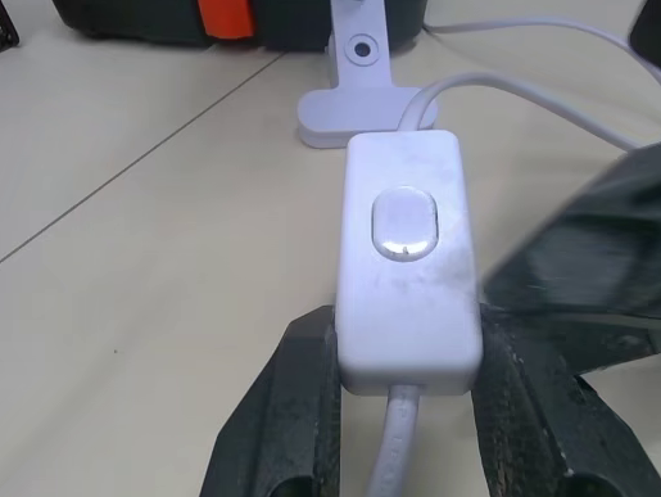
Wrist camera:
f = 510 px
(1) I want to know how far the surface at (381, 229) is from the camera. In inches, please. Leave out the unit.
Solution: 3.6
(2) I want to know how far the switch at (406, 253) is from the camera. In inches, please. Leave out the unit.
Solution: 3.5
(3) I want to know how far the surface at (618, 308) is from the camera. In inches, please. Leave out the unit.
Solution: 3.2
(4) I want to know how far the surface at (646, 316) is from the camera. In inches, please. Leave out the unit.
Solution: 3.1
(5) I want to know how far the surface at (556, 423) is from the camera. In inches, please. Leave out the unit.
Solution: 2.4
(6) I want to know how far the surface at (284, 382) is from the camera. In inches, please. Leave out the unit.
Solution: 2.7
